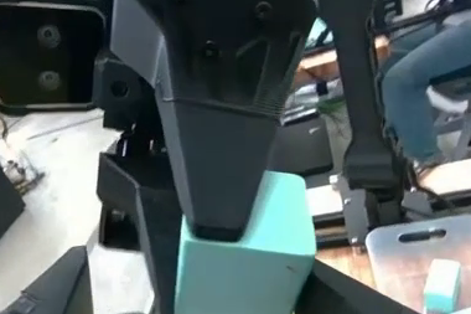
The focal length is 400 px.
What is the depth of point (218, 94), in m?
0.10
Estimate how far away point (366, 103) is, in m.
0.52
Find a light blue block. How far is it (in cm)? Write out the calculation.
Pixel: (242, 277)
Edge pixels: (180, 244), (314, 255)
Apparent size = sqrt((314 - 180)**2 + (255 - 244)**2) = 134 px
Real size ~ 3.1 cm
Distance = focal length * real size / apparent size = 400 * 3.1 / 134 = 9.3 cm
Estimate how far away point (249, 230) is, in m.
0.10
